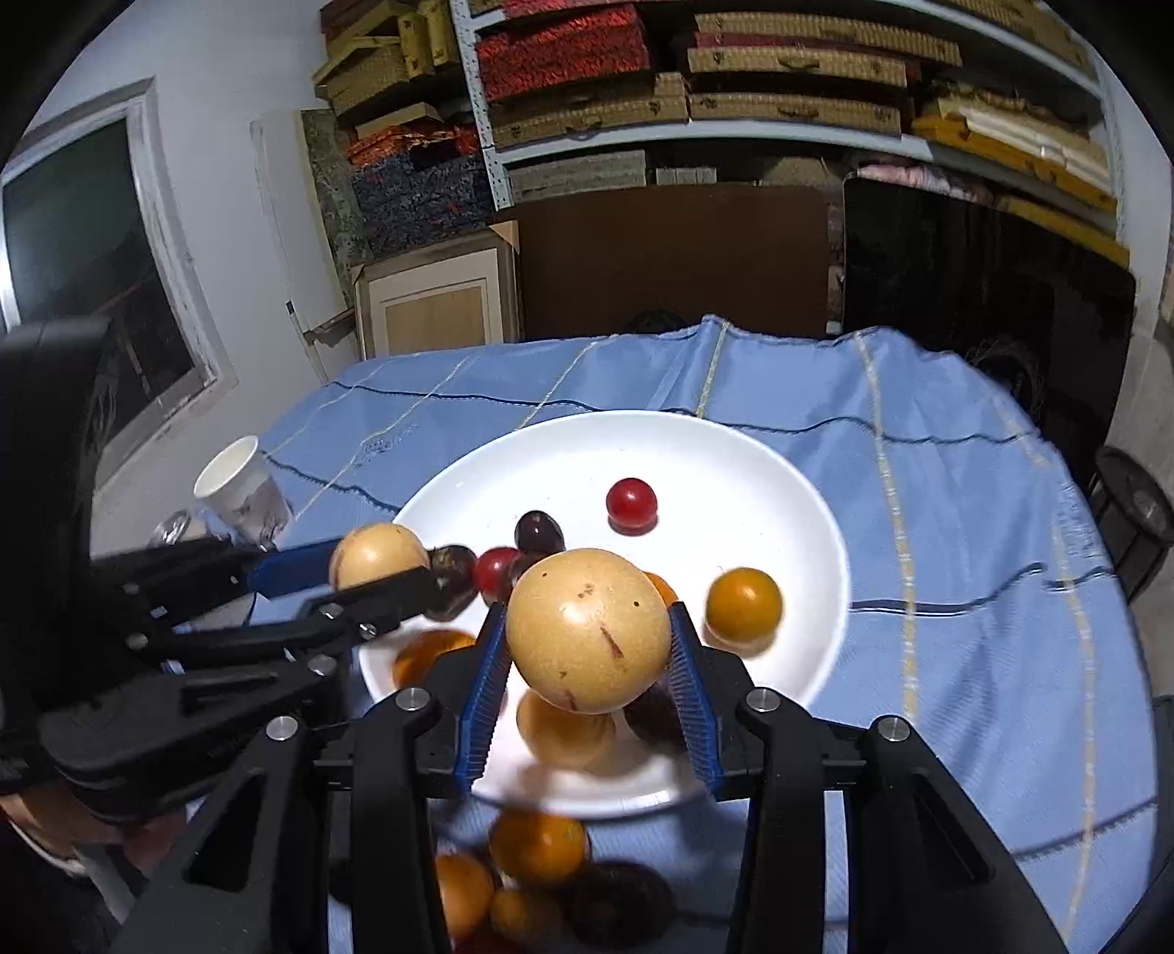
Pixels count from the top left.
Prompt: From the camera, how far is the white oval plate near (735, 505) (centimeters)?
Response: Looks like 26.4 centimeters.

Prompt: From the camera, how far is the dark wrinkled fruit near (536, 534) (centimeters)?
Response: Looks like 24.5 centimeters.

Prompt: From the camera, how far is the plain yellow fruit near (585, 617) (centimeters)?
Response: Looks like 9.8 centimeters.

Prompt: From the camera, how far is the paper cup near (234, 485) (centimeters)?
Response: Looks like 27.1 centimeters.

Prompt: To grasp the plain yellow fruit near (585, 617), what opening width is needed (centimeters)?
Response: It's about 3.8 centimeters across.

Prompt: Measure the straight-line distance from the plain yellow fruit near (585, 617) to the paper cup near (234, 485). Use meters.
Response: 0.327 meters or so.

